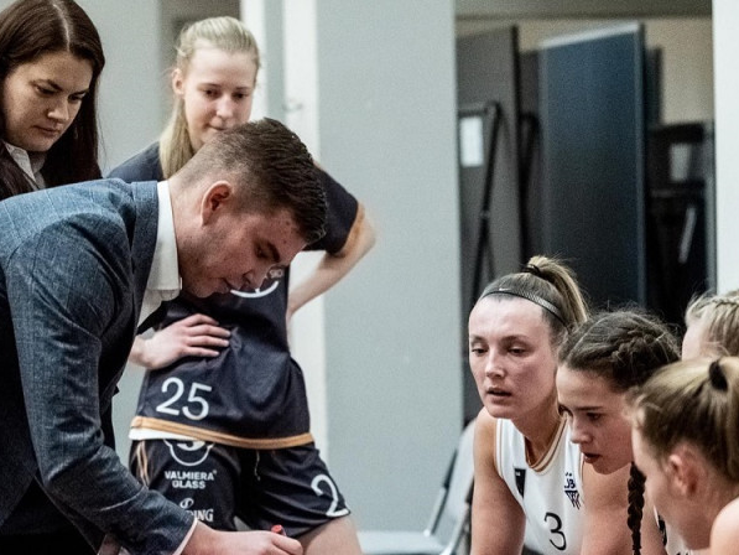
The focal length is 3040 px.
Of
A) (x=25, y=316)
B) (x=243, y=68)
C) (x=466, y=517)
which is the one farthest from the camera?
(x=466, y=517)

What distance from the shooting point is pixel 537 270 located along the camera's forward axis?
519 cm

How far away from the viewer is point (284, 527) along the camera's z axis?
5523 mm

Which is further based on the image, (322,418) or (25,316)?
(322,418)

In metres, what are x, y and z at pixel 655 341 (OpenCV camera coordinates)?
(0.42, 0.09, 4.47)

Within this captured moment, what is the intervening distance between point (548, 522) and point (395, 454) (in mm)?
4149

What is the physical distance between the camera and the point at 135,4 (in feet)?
36.1

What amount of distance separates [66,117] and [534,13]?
1050 cm

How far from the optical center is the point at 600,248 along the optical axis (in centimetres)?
1185

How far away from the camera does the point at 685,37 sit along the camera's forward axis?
16.2 m

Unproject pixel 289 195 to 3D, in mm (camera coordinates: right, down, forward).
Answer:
(-98, -100, 3703)

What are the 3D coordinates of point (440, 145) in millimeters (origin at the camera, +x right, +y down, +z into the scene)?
(210, -392, 9052)

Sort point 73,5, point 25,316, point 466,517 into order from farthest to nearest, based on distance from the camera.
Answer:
point 466,517, point 73,5, point 25,316

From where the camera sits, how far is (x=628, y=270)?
38.1 ft

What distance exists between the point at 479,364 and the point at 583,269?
7.12 metres

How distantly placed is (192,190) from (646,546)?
115 centimetres

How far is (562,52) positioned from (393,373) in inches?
132

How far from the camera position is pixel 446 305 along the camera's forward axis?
9224 millimetres

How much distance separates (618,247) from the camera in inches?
461

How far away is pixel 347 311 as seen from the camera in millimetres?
9065

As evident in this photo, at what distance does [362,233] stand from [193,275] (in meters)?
2.39

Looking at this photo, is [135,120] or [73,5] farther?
[135,120]

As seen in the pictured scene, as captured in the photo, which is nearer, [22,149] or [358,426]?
[22,149]
